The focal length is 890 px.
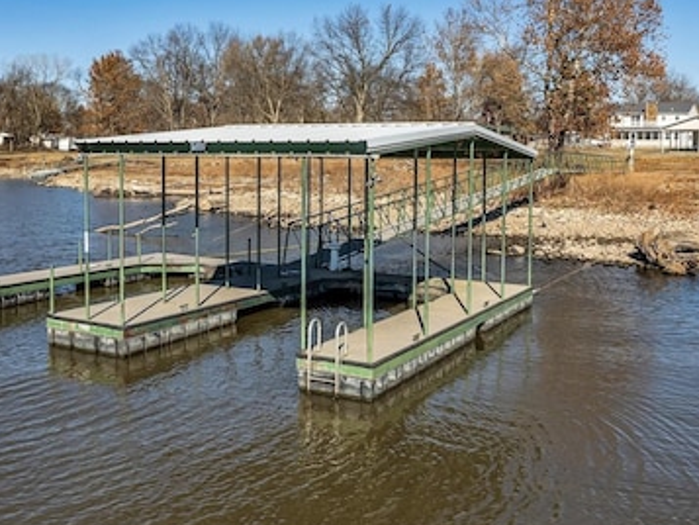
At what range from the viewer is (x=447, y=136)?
17084 millimetres

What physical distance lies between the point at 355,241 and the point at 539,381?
1318 centimetres

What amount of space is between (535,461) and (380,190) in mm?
40488

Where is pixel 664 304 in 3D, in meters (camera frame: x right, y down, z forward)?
(8.68, 1.16, 24.24)

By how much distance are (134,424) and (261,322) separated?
764 cm

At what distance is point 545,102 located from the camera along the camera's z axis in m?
45.0

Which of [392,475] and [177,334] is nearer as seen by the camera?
[392,475]

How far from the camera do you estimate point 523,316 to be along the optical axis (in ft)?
74.6

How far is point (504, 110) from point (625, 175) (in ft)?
23.5

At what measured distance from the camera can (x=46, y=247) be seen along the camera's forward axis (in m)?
34.5

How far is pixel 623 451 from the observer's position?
1304 cm

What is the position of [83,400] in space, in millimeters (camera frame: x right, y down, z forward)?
(-4582, 2380, 15194)

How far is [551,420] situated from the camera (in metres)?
14.5

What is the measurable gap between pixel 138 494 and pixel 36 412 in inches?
159

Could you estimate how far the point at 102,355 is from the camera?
1786 centimetres

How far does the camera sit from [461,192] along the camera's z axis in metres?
39.3

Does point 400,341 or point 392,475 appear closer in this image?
point 392,475

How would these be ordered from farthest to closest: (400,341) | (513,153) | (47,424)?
1. (513,153)
2. (400,341)
3. (47,424)

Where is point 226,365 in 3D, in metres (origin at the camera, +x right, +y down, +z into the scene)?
(-2.47, 2.06, 17.67)

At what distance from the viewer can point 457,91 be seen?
7167 cm

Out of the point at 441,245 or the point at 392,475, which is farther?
the point at 441,245

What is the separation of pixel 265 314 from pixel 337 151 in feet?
25.7

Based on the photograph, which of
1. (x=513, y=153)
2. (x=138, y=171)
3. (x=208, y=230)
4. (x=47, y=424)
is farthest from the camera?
(x=138, y=171)
